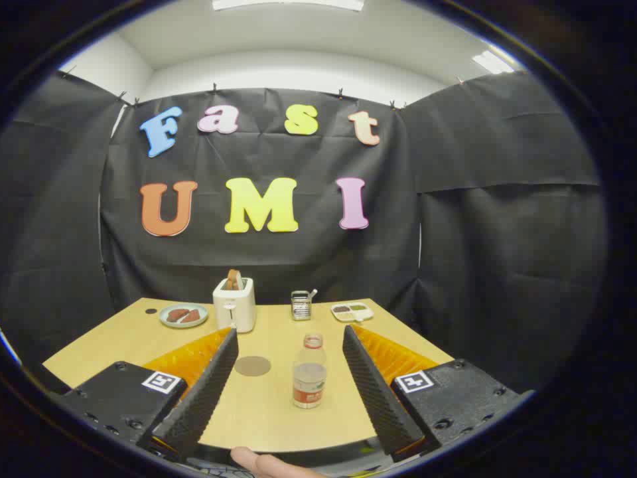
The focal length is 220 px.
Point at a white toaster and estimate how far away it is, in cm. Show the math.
Position in the image: (234, 304)
Edges: (213, 305), (255, 305)
Apparent span = 255 - 213 = 42 px
Actual span ≈ 13.2 cm
Depth = focal length × actual span / apparent span = 220 × 13.2 / 42 = 69.1 cm
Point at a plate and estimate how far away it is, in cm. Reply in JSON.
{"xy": [184, 324], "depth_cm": 63.8}
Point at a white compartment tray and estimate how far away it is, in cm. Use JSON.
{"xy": [352, 311], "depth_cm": 78.0}
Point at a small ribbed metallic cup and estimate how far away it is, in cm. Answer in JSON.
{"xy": [300, 305], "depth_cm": 77.2}
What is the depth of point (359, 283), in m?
1.07
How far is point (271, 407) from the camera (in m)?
0.32
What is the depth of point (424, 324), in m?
1.03
